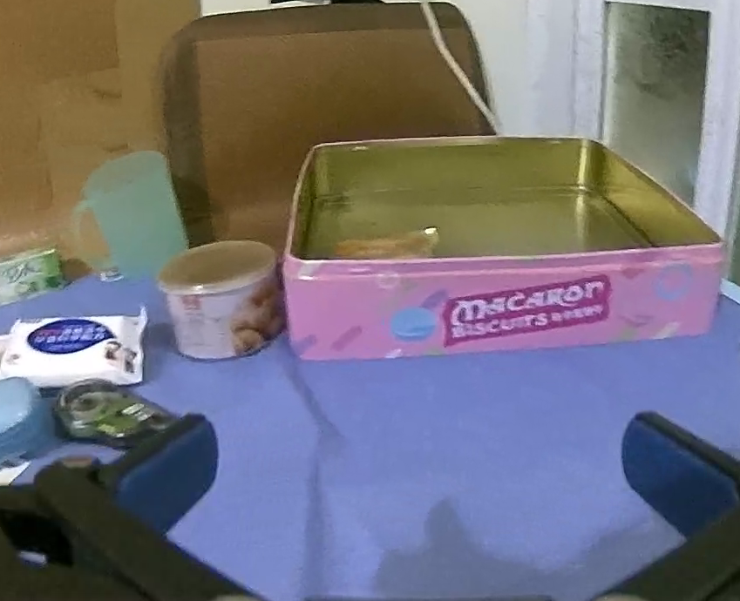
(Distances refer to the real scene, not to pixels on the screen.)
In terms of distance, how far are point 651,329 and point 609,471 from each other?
0.454 feet

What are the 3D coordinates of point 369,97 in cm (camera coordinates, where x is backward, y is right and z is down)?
(-66.3, -0.3, -21.4)

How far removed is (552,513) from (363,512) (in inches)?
3.49

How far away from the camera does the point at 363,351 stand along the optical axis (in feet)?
1.34

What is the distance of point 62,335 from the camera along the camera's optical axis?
0.40 metres

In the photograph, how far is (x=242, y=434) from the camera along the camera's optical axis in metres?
0.35

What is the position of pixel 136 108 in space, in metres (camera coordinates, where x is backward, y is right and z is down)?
(-0.601, -0.237, -0.188)

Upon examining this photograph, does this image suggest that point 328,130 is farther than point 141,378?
Yes

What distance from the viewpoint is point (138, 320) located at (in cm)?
43.2

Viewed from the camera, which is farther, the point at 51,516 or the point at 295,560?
the point at 295,560

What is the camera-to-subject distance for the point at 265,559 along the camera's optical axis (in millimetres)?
269

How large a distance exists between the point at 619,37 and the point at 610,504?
606mm

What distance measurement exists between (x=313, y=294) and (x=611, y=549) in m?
0.23

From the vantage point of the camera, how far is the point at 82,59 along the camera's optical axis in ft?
1.83

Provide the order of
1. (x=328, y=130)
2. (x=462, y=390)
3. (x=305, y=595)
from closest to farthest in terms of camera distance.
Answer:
(x=305, y=595)
(x=462, y=390)
(x=328, y=130)

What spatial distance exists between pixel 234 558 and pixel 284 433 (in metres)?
0.09

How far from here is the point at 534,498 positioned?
296 mm

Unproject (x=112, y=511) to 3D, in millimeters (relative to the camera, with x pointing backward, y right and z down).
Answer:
(-81, -36, 29)

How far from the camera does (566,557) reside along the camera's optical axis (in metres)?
0.26

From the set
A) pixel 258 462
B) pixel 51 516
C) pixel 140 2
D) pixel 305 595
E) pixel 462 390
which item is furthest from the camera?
pixel 140 2

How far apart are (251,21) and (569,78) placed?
1.328 feet

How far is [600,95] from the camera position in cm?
73.3

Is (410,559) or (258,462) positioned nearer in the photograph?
(410,559)
